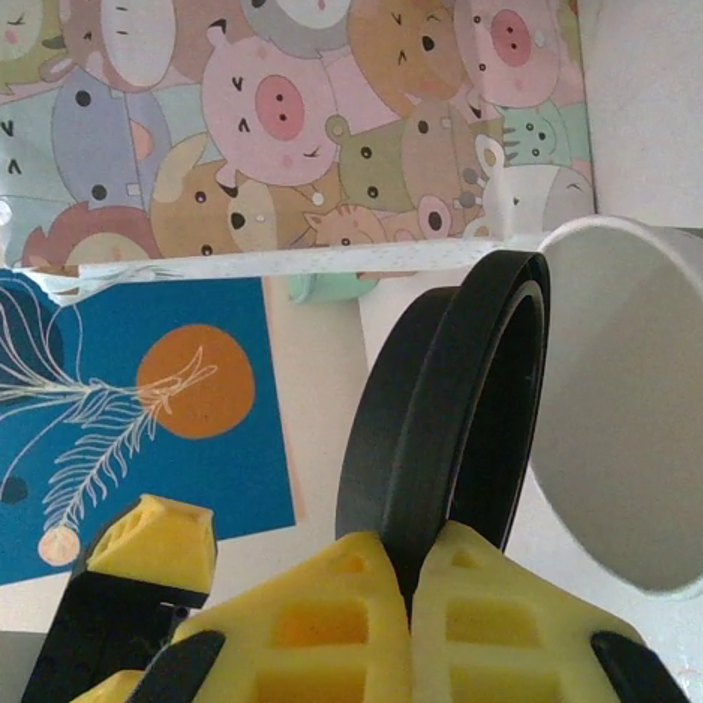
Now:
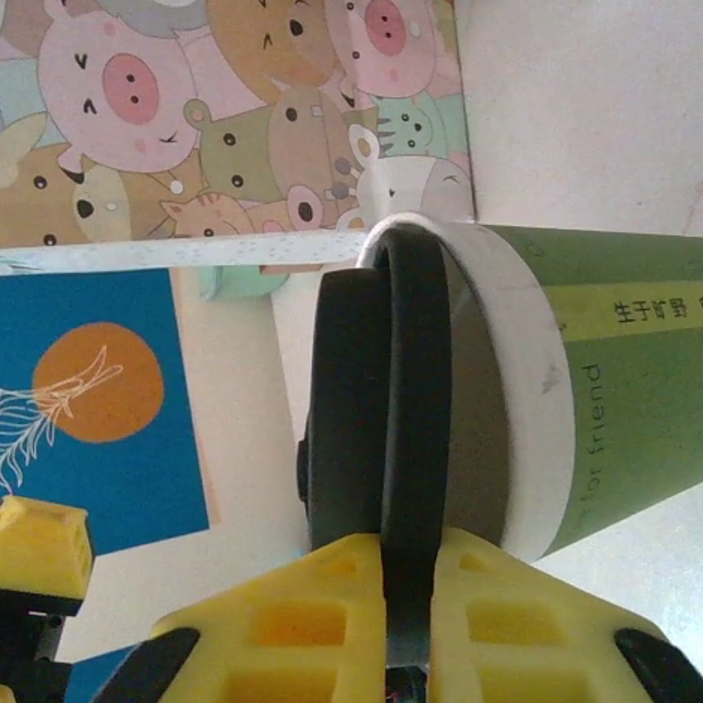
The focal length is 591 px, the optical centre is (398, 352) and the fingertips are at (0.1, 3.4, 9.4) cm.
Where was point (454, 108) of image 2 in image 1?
[577, 116]
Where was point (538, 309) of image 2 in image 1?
out of view
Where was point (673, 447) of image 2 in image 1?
out of view
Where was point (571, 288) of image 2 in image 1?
out of view
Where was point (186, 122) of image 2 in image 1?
[327, 137]
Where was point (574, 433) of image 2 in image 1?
out of view
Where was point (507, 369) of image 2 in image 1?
out of view
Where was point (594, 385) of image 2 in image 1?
out of view
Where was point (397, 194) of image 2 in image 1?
[521, 202]
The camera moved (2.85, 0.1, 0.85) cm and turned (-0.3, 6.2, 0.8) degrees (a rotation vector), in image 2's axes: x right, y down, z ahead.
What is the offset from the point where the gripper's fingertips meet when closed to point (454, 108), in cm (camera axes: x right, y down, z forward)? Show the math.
In image 1: (577, 116)
Lens distortion: small
With the camera's turn undone = (577, 116) rotated by (0.3, -6.2, -0.8) degrees = (506, 117)
Disparity in x = 506 - 454 = 52 px
Pixels from centre = 506 - 398 = 108 px
Depth = (focal length * move right - pixels from centre * move ahead) / disparity = (591 * 2.85 - 108 * 0.85) / 52 = (1684.35 - 91.8) / 52 = 1592.55 / 52 = 30.6 cm
Right of the camera = (x - centre x) * depth / focal length = (454 - 398) * 30.6 / 591 = 2.9 cm
Down from the camera = (y - centre y) * depth / focal length = (108 - 352) * 30.6 / 591 = -12.6 cm
Offset = (right, down, depth) - fingertips = (2.9, -12.6, 30.6) - (0.1, 3.4, 9.4) = (2.8, -16.0, 21.2) cm
Would the fingertips close on that exact spot? no
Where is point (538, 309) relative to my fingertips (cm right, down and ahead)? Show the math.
In image 1: out of view, so can't triangulate
Depth: about 10.3 cm
Right of the camera = (x - centre x) * depth / focal length = (538 - 398) * 10.3 / 591 = 2.4 cm
Down from the camera = (y - centre y) * depth / focal length = (309 - 352) * 10.3 / 591 = -0.7 cm
Offset = (right, down, depth) - fingertips = (2.4, -0.7, 10.3) - (0.1, 3.4, 9.4) = (2.3, -4.1, 0.9) cm
Would the fingertips close on that exact spot? no
